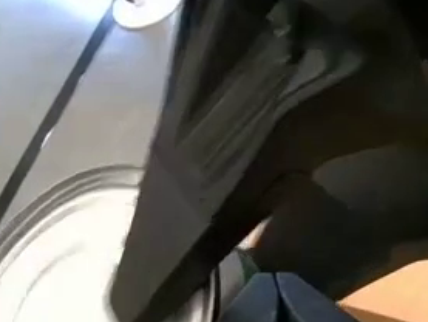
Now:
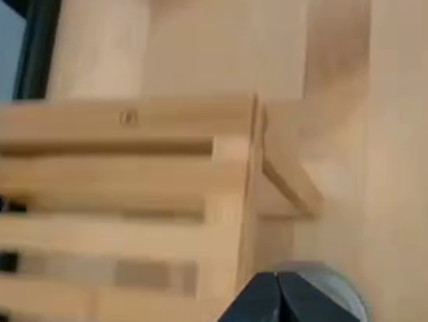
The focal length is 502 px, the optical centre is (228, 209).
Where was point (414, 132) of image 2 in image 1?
out of view
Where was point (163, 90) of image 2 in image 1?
hidden
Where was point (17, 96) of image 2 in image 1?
hidden
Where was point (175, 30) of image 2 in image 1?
hidden
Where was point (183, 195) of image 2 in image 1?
out of view
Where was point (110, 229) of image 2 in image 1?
out of view
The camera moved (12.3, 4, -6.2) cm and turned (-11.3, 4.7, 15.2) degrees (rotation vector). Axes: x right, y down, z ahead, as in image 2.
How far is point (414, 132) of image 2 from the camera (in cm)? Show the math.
Match in image 1: out of view, so can't triangulate
Depth ~ 34.1 cm
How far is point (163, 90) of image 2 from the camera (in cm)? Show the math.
Match in image 1: hidden, so can't triangulate
Depth ~ 41.8 cm
